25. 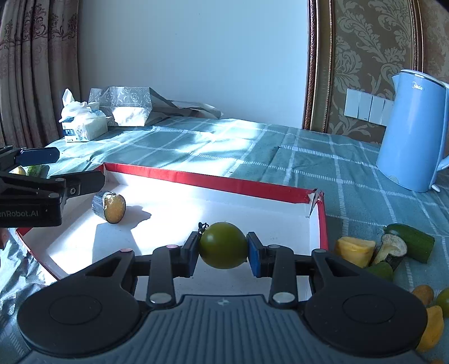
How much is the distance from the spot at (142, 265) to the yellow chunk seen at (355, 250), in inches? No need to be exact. 7
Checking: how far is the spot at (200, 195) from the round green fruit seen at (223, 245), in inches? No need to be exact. 6
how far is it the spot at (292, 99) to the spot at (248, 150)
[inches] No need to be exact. 12
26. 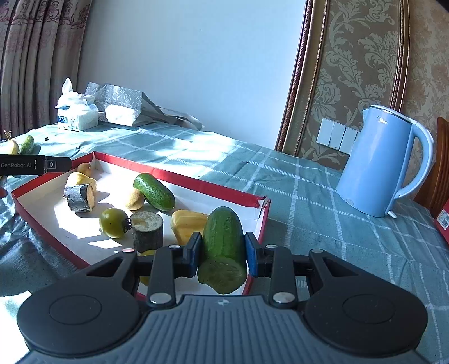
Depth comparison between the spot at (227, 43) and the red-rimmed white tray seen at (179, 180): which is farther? spot at (227, 43)
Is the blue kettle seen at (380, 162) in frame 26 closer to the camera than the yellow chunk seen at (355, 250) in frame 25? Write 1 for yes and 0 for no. 0
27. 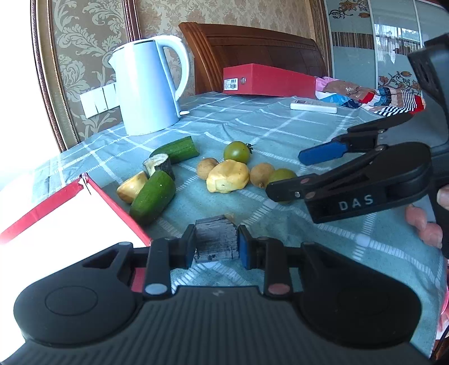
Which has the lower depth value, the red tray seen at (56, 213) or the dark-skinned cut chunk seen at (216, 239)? dark-skinned cut chunk
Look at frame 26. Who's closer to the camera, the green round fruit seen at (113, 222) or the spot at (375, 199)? green round fruit seen at (113, 222)
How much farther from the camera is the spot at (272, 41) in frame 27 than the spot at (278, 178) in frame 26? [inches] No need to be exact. 30
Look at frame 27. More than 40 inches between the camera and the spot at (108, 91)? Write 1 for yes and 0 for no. 0
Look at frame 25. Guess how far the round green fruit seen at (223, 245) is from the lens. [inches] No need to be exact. 5
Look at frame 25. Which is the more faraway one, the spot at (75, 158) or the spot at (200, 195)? spot at (75, 158)
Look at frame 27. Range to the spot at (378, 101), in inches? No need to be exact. 45
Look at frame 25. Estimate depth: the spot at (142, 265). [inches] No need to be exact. 3
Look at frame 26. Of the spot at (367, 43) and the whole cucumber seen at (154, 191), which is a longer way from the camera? spot at (367, 43)
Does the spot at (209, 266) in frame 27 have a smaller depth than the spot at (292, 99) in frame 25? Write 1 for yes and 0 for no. 1
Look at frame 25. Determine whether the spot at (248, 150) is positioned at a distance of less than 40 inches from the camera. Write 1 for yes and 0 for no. 1
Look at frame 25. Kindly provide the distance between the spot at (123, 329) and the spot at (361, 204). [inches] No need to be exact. 13
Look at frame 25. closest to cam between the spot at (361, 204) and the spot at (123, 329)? spot at (123, 329)
